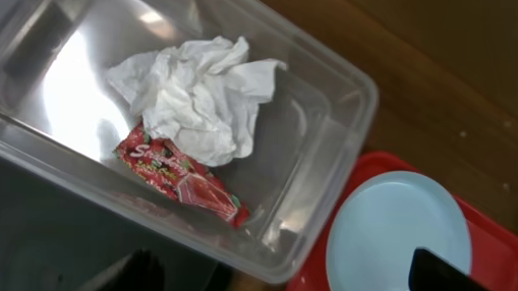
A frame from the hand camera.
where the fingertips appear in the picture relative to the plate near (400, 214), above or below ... Below
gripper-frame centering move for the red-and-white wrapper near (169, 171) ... Left 11.0 centimetres, then down 8.4 centimetres
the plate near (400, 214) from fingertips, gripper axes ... Right 13.1 centimetres, then down 16.2 centimetres, then forward 23.6 centimetres
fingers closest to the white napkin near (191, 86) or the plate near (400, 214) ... The white napkin
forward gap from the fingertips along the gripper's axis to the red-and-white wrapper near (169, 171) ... 19.8 centimetres
